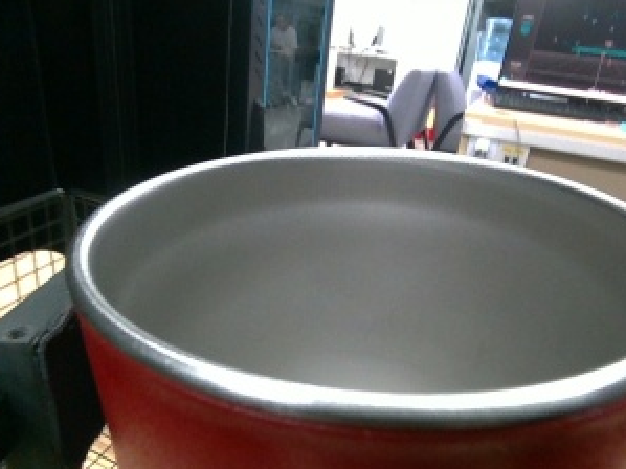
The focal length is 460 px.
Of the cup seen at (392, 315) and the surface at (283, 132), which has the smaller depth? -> The cup seen at (392, 315)
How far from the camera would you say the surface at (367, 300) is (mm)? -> 136 millimeters
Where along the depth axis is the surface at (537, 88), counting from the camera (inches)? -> 63 inches
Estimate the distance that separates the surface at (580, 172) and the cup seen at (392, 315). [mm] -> 1367 millimeters
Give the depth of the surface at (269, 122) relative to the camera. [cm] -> 149 centimeters
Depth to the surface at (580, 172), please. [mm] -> 1273 millimeters
